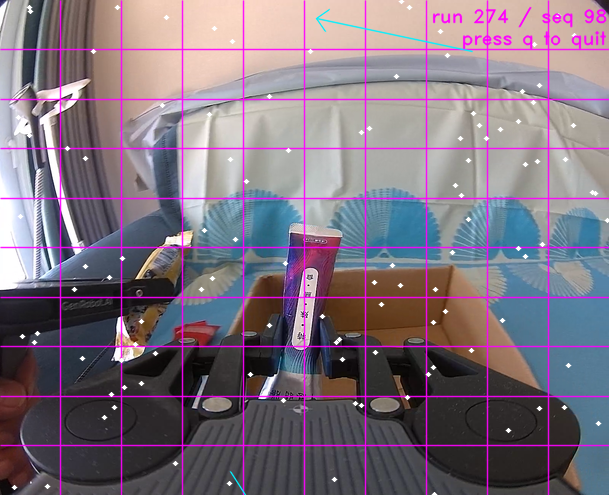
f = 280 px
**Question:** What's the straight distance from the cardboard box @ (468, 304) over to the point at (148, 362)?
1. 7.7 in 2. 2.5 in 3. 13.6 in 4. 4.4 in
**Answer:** 3

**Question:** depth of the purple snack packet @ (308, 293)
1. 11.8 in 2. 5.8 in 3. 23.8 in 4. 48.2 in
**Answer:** 2

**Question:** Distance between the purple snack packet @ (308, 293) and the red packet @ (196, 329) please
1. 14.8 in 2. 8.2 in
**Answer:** 1

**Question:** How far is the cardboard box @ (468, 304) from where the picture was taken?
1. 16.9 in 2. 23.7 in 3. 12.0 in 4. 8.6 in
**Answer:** 3

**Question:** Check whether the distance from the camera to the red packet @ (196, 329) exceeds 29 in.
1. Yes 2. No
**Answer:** 2

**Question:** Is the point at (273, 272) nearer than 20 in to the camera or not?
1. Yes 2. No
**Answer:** 2

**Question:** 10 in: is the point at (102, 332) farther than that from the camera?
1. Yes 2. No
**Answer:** 1

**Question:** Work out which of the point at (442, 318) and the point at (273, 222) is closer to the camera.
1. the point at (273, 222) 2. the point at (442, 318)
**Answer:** 2

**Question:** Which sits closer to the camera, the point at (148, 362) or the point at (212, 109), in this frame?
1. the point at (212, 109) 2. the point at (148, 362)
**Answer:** 2

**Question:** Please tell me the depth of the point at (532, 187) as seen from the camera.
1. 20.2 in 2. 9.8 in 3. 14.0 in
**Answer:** 1

